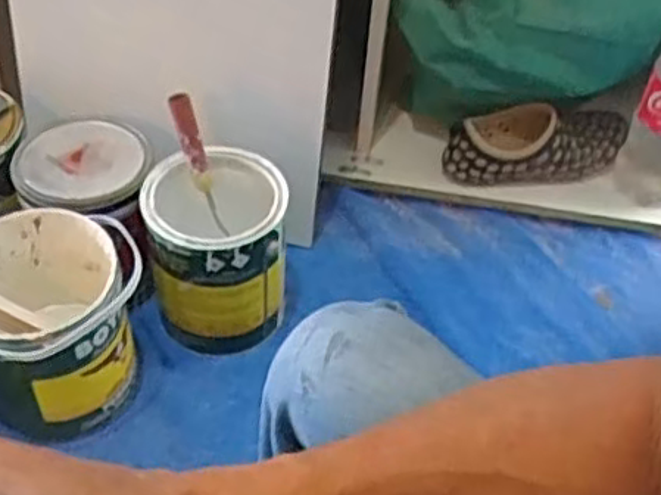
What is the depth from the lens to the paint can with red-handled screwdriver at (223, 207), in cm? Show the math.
Edges: (186, 92), (175, 339)
Physical span parallel to the image plane ≈ 28.8 cm
Apparent span = √((186 - 175)² + (339 - 92)²) = 247 px
Focal length ≈ 850 px
Depth = focal length · physical span / apparent span = 850 · 28.8 / 247 = 99.1 cm
